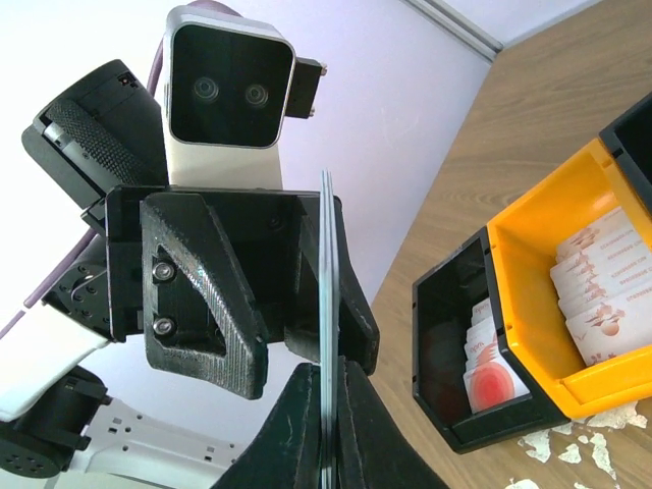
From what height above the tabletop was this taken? It's 31cm up.
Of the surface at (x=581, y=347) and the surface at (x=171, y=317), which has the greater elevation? It's the surface at (x=171, y=317).
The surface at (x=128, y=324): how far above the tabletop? Its height is 33cm.
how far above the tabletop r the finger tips The tips are 27cm up.
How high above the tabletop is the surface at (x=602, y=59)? Its height is 0cm.
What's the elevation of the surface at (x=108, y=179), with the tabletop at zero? Its height is 37cm.
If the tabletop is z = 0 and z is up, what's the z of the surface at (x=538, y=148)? Its height is 0cm.
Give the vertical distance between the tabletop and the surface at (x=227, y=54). It's 33cm up.
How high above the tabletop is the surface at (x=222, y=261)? It's 31cm up.
